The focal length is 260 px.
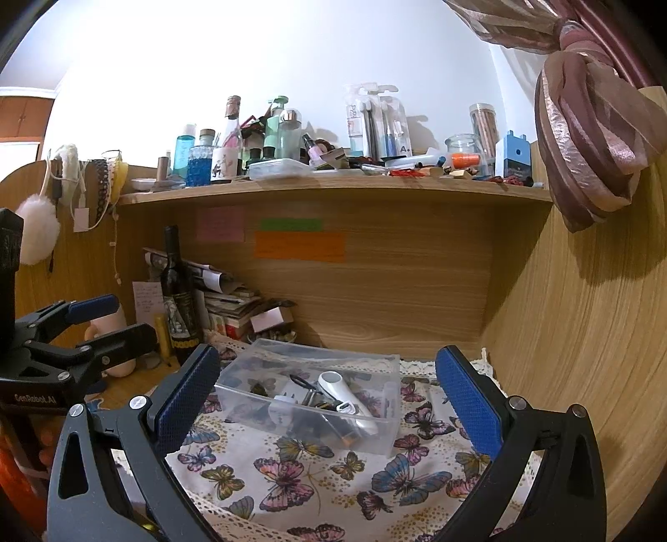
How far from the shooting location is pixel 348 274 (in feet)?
1.773

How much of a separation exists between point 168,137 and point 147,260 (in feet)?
1.351

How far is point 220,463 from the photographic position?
9.64 inches

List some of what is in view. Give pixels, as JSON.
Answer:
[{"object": "wooden side panel", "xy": [584, 355]}]

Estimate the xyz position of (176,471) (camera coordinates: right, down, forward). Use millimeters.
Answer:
(-188, 243, 210)

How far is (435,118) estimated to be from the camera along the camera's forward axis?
1.446 feet

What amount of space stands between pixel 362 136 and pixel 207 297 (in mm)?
451

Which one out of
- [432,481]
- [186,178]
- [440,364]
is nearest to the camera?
[440,364]

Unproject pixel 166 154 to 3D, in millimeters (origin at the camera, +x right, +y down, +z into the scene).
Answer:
(-330, -252, 414)

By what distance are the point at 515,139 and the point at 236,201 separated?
509 millimetres

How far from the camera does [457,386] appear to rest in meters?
0.087

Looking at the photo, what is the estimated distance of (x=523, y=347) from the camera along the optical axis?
0.295 m

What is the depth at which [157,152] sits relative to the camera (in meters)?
0.617

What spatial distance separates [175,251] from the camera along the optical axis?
1.419 feet

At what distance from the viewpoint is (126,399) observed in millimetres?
325

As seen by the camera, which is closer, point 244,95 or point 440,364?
point 440,364

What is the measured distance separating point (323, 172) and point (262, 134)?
0.266 meters

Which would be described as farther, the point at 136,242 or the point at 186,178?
the point at 136,242
